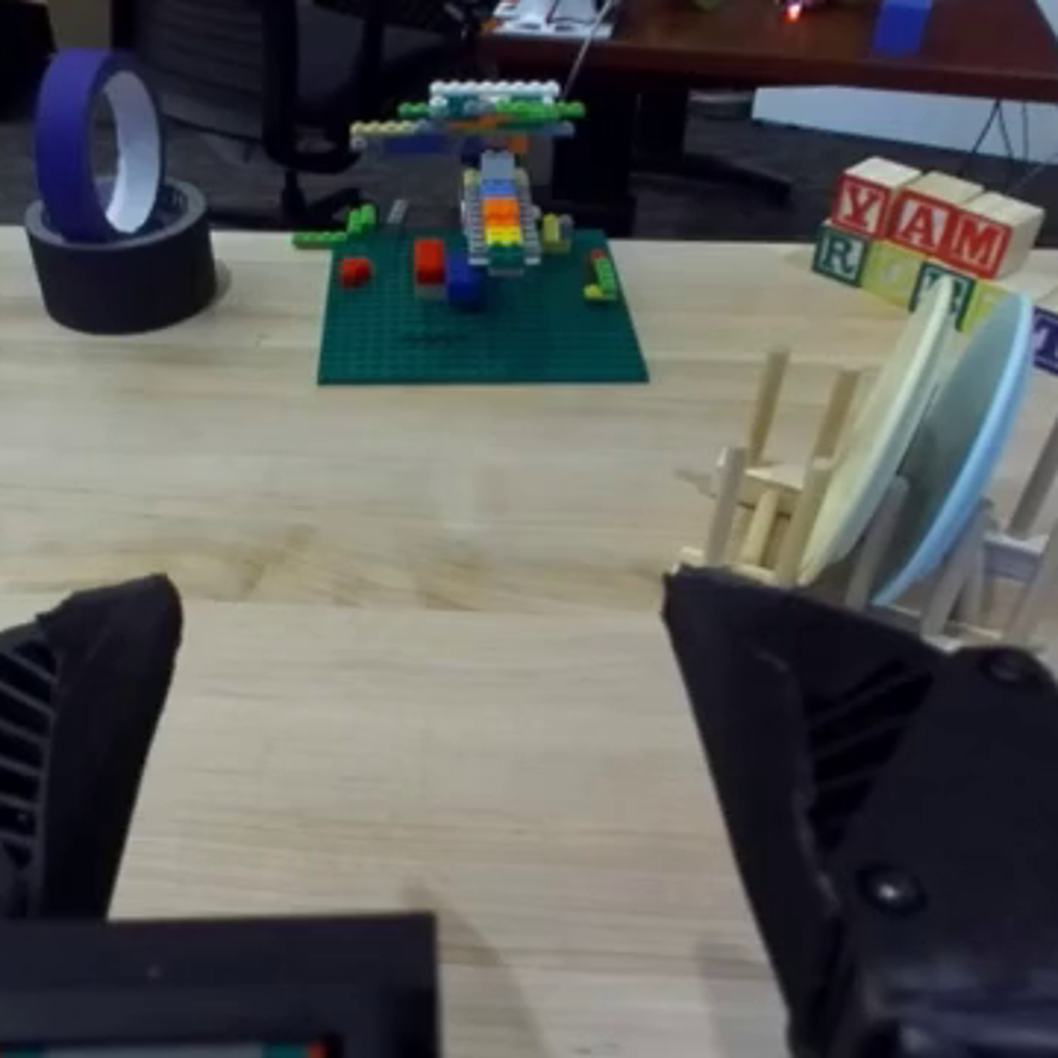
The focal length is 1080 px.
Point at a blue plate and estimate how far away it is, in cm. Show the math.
Position in the image: (953, 454)
Edge pixels: (881, 599), (1027, 308)
Span in the image = √((1027 - 881)² + (599 - 308)²) = 326 px
Physical span ≈ 10.0 cm
Distance from the camera = focal length × physical span / span in the image = 1080 × 10.0 / 326 = 33.1 cm
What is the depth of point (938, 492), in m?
0.33
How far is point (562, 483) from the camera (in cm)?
46.0
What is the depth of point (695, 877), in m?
0.32
